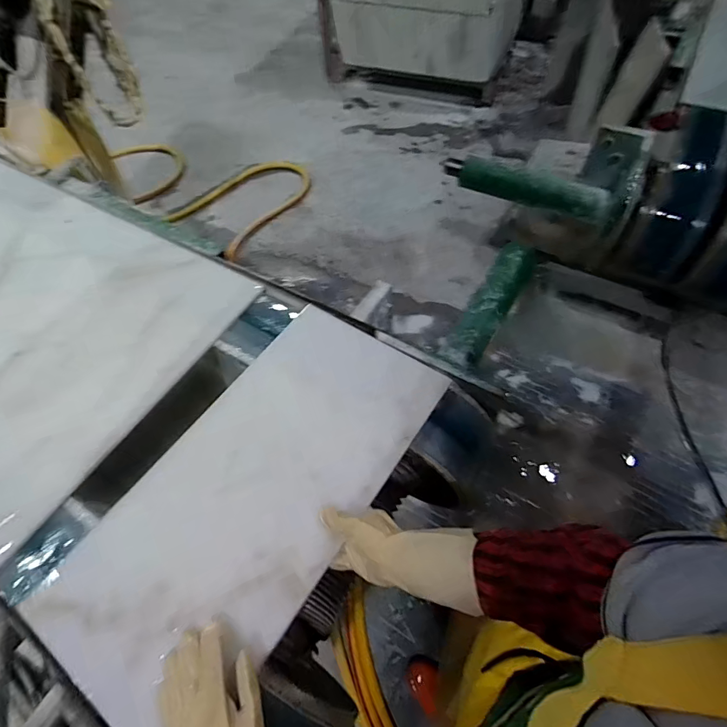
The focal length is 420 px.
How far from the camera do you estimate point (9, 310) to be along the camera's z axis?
835 mm

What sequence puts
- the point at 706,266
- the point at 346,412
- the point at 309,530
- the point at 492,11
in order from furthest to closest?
the point at 492,11 → the point at 706,266 → the point at 346,412 → the point at 309,530

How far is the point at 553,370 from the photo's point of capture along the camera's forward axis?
5.065 ft

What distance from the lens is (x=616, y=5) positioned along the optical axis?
177.3 cm

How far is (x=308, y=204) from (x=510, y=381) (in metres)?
1.280

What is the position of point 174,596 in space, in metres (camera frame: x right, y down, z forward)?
(-0.244, 0.301, 0.546)

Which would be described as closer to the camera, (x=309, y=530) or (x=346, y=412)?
(x=309, y=530)

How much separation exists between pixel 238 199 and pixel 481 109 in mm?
1457

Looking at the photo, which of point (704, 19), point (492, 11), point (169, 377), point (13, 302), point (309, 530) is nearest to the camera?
point (309, 530)

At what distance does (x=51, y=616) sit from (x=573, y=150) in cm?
195.3

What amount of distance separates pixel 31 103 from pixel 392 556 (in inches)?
54.08

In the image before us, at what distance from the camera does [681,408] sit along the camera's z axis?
55.69 inches

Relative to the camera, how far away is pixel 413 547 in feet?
1.622

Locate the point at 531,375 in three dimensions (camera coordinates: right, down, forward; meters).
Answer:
(0.609, 0.044, 1.536)

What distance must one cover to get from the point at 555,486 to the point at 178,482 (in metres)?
1.145

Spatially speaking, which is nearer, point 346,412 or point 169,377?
point 346,412

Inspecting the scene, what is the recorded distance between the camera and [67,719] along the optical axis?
1.704 ft

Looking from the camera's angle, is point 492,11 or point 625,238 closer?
point 625,238

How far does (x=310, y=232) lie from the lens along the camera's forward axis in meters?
2.019

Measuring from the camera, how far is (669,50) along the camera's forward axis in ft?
4.386

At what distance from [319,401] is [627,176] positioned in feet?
3.265

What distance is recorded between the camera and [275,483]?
612mm

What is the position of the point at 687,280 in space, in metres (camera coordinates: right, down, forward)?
(0.824, -0.211, 1.076)
